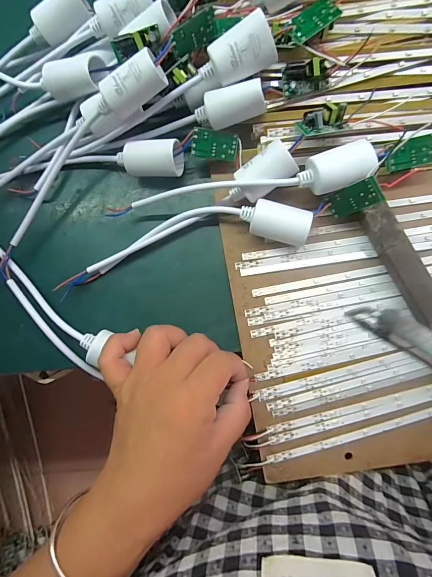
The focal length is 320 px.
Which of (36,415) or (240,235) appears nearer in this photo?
(240,235)

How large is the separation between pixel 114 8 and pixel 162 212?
153mm

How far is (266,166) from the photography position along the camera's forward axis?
23.0 cm

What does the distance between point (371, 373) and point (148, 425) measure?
0.171m

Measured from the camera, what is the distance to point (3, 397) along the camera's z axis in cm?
99.5

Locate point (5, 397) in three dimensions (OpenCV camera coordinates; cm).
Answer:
(-64.5, 33.0, 99.7)

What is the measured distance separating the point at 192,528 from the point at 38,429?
3.348 ft

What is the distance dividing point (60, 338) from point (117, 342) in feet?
0.199

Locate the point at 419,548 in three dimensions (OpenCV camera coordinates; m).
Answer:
(0.111, 0.141, 0.180)

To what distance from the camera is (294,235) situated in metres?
0.235

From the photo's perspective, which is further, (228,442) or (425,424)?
(425,424)

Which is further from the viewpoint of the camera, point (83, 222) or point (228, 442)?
point (83, 222)

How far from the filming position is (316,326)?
25.2 centimetres

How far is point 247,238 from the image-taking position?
10.36 inches

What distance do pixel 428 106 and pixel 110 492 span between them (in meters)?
0.349

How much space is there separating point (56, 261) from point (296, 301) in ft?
0.681

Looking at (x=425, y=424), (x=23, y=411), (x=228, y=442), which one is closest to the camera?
(x=228, y=442)

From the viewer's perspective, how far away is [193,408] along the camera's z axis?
0.648 ft

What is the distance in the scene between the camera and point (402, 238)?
9.32 inches

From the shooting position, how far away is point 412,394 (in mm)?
246

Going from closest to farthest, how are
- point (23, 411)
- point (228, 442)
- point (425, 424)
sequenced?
point (228, 442), point (425, 424), point (23, 411)

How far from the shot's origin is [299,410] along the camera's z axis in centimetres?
25.3

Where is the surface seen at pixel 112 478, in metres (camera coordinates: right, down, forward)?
(-0.065, 0.117, 0.205)
